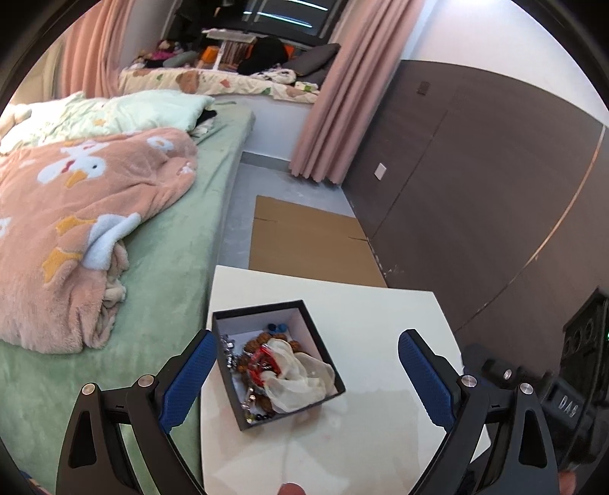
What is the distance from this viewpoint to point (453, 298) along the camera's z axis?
74.9 centimetres

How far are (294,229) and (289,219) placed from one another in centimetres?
7.6

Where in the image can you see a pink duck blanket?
(76, 213)

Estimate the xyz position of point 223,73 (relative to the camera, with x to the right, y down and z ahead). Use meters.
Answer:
(-0.549, -1.260, 1.089)

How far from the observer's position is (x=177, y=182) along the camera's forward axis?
16.41 inches

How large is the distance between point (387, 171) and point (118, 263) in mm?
1350

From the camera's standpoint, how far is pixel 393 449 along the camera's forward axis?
0.701 ft

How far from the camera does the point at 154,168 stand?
406 millimetres

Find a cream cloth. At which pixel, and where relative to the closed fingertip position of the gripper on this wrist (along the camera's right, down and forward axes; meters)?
(300, 377), offset (-0.005, 0.073, 0.076)

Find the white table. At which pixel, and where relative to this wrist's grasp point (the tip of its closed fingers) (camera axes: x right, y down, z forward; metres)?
(373, 331), offset (0.104, 0.069, 0.214)

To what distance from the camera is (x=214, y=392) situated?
0.209 meters

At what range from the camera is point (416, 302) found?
425 mm

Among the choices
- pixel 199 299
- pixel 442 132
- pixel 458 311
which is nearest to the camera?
pixel 199 299

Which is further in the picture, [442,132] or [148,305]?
[442,132]

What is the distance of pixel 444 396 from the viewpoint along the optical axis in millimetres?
62

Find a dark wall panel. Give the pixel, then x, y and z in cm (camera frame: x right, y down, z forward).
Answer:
(476, 190), at (63.9, -27.7, 67.8)

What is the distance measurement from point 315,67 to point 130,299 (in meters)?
1.855

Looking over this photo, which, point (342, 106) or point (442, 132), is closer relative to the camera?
point (442, 132)

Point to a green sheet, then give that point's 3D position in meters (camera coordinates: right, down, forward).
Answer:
(163,312), at (-0.179, 0.060, 0.250)

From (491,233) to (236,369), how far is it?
84.0cm

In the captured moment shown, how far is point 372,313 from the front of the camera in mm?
370

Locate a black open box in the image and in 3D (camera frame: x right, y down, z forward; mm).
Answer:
(334, 384), at (29, 121, 214)

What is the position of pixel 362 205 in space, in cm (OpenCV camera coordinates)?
(36.6, -39.3, 147.9)
